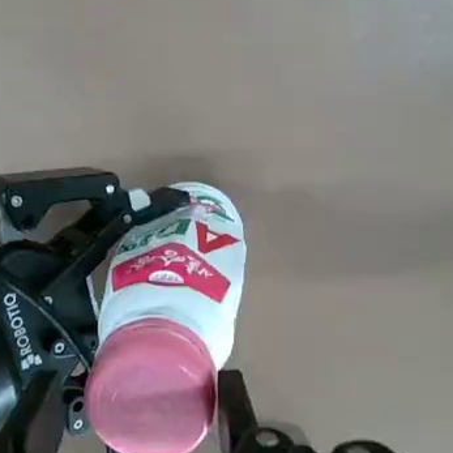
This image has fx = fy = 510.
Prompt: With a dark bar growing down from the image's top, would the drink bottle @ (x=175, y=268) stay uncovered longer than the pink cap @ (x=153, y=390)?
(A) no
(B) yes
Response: (A) no

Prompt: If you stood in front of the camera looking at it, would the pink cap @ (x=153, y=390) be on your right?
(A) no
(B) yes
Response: (B) yes

